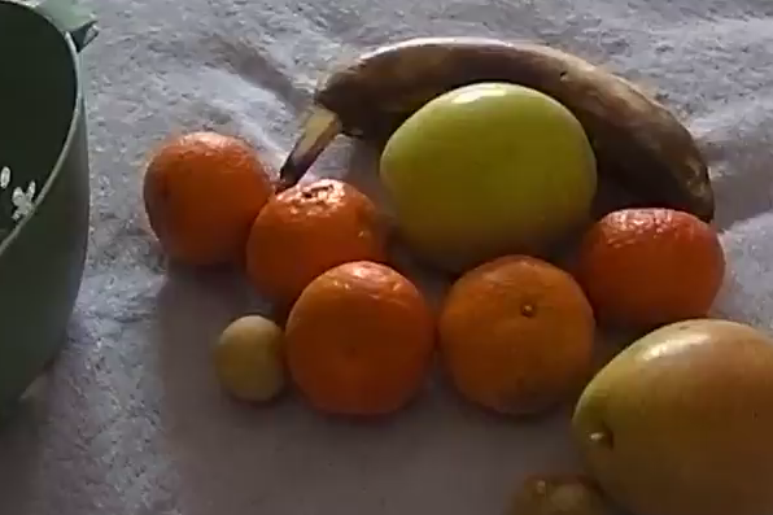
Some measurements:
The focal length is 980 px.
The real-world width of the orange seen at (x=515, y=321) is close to 45 mm.
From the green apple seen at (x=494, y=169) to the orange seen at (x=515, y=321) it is 56 mm.
